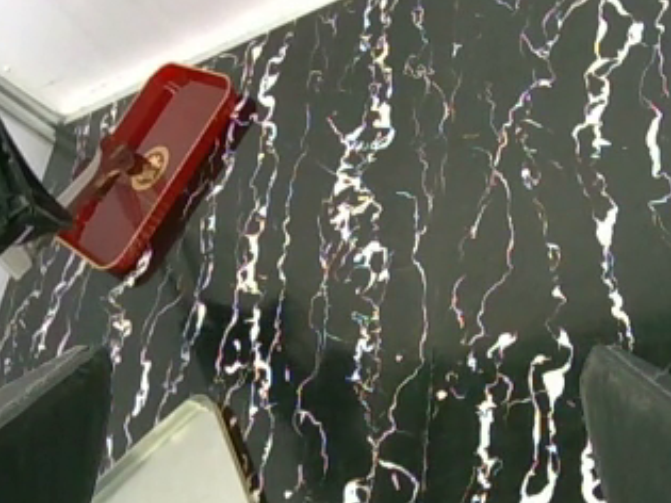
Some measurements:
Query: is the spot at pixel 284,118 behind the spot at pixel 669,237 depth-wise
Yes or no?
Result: Yes
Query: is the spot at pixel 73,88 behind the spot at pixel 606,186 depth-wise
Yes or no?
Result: Yes
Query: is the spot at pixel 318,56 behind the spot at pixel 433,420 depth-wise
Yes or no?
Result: Yes
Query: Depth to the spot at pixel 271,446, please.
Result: 628 mm
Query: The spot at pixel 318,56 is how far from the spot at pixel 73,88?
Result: 414 mm
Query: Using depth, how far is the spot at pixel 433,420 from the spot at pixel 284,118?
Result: 373 mm
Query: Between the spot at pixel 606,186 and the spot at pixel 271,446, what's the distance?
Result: 307 mm
